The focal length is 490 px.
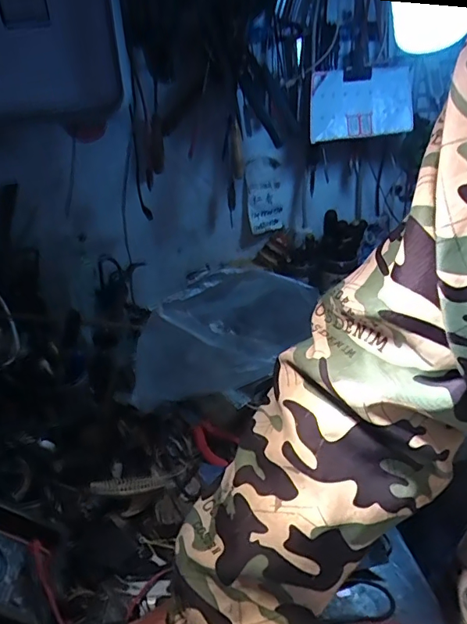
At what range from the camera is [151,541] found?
0.573 m

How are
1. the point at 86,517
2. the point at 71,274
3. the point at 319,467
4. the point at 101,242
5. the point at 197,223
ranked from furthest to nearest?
the point at 197,223 > the point at 101,242 > the point at 71,274 > the point at 86,517 > the point at 319,467

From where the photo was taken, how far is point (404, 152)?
3.349 feet

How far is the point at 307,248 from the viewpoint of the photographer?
3.302ft

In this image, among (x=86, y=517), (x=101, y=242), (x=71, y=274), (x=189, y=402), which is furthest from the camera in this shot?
(x=101, y=242)

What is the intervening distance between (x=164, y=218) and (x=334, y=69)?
404 mm

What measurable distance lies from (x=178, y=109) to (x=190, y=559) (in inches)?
28.75

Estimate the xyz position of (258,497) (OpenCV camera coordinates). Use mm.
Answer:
(19, 138, 369)

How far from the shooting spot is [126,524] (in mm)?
578

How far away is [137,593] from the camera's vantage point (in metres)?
0.472

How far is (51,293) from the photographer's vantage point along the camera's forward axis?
802mm

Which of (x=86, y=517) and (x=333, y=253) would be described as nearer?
(x=86, y=517)

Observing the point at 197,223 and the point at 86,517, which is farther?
the point at 197,223

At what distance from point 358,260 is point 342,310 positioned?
0.708 m

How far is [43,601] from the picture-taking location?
444 millimetres

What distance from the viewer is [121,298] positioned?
0.971 meters

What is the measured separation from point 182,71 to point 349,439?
2.270ft

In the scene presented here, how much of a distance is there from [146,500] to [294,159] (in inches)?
27.83

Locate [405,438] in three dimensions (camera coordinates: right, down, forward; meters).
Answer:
(0.120, 0.088, 0.345)

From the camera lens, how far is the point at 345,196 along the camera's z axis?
99.6 cm

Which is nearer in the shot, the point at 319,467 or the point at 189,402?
the point at 319,467

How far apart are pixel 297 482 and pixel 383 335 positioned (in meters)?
0.123

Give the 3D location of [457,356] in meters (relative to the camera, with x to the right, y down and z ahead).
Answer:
(0.138, 0.028, 0.306)
